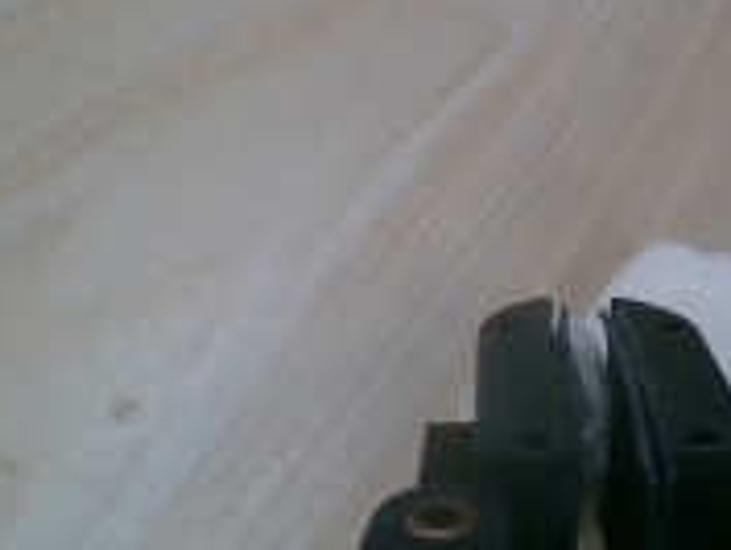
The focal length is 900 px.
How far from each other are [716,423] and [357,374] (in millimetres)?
66

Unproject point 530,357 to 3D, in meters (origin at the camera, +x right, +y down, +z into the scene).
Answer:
(0.017, 0.008, 0.088)

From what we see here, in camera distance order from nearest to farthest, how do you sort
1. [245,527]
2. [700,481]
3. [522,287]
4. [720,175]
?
[700,481]
[245,527]
[522,287]
[720,175]

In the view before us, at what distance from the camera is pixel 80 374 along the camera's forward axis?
0.126 meters

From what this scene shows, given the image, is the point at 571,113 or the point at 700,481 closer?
the point at 700,481

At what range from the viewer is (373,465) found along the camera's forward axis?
127 mm

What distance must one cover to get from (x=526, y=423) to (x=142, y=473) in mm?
62

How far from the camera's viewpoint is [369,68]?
16.2cm

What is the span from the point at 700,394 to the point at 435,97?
9.5 cm

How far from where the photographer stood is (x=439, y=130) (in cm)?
15.8

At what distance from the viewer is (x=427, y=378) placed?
0.442 ft

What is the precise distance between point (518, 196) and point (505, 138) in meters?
0.012

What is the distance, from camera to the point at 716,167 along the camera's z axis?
16.7 cm

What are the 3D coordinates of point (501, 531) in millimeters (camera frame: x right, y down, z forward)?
(10, 19, 66)

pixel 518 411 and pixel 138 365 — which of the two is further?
pixel 138 365

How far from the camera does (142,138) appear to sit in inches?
5.74

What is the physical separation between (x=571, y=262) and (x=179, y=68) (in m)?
0.072

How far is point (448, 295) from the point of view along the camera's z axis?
14.2 centimetres

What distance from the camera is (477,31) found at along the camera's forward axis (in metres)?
0.171

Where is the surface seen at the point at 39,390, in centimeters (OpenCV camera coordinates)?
(-4.2, 1.5, 12.4)

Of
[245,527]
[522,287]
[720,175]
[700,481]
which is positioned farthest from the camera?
[720,175]

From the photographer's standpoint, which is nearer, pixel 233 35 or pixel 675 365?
pixel 675 365
